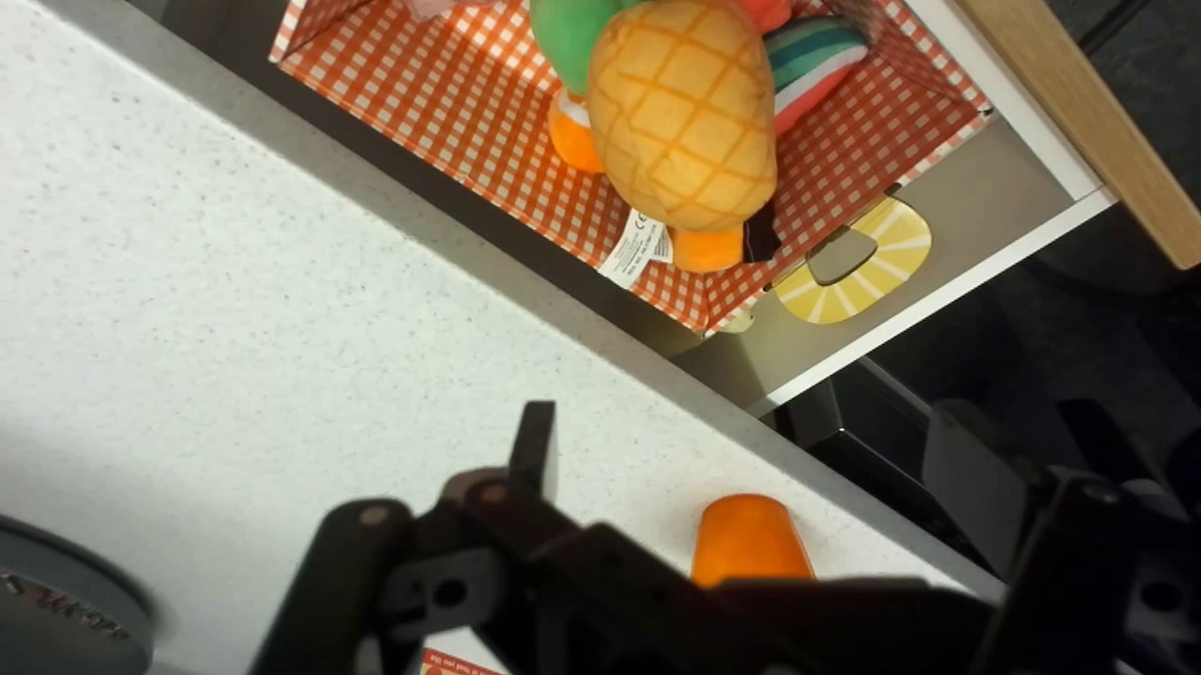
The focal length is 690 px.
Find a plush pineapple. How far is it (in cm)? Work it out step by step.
Pixel: (681, 92)
Endpoints: (591, 119), (773, 112)
Size in the image = sqrt((773 - 591)^2 + (119 - 112)^2) = 182 px
Actual size ≈ 7.2 cm
Distance from the camera = focal length * actual size / size in the image = 690 * 7.2 / 182 = 27.3 cm
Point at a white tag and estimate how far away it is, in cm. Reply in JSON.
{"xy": [644, 235], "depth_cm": 34.4}
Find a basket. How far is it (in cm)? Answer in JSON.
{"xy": [444, 81], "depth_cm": 33.2}
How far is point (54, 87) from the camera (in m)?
0.236
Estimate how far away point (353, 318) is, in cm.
30.6
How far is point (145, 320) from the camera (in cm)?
31.3
